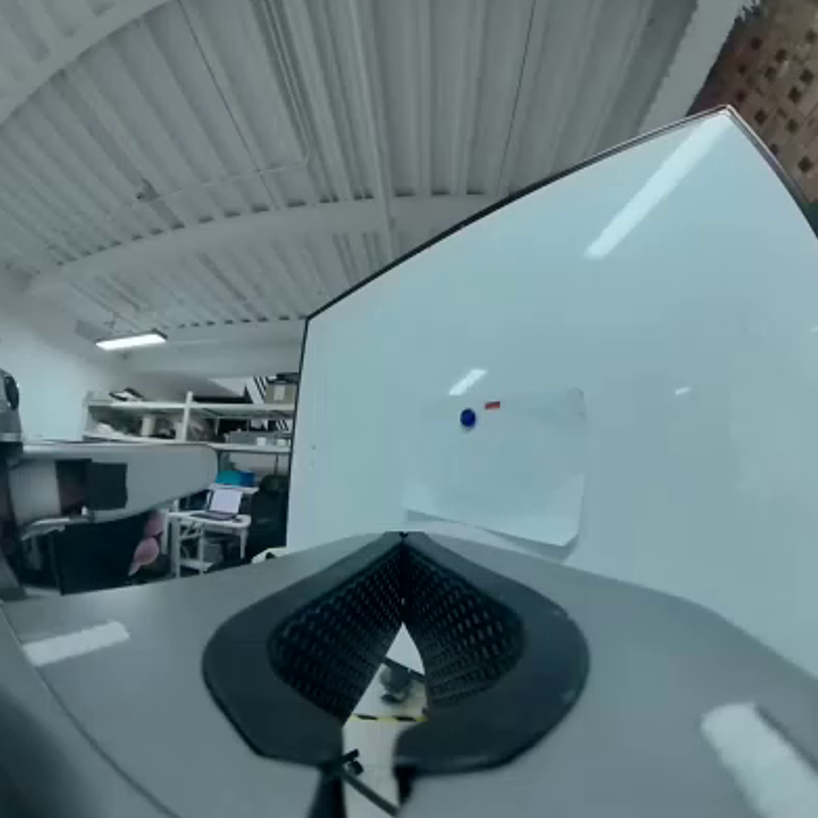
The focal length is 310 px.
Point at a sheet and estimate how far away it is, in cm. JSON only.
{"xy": [526, 465], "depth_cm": 41.9}
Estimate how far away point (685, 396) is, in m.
0.297
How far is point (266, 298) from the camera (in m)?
2.988
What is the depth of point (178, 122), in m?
1.231
